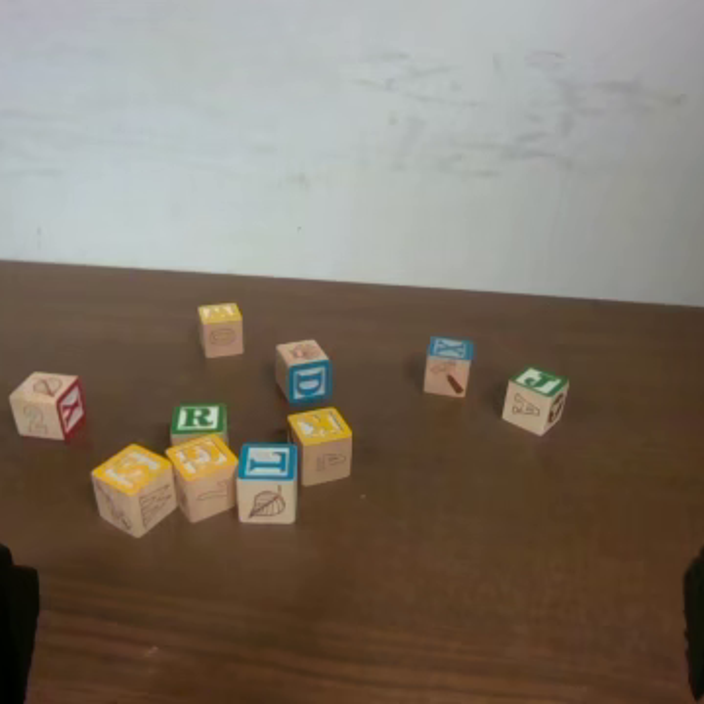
Input: If this photo were printed on thin paper and viewed from the front, which side would the yellow block at (133, 468) be on, right or left?
Output: Left
Input: Name the side of the blue-faced cube at (268, 460) where the yellow block at (133, 468) is, right or left.
Output: Left
